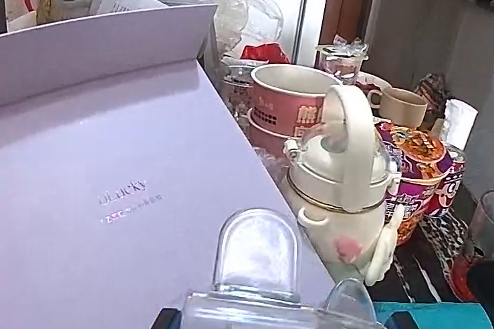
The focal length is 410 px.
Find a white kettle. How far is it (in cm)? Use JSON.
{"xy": [340, 175], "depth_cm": 28.5}
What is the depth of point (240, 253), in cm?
11.7
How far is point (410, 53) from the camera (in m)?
2.871
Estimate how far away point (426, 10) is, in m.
2.599
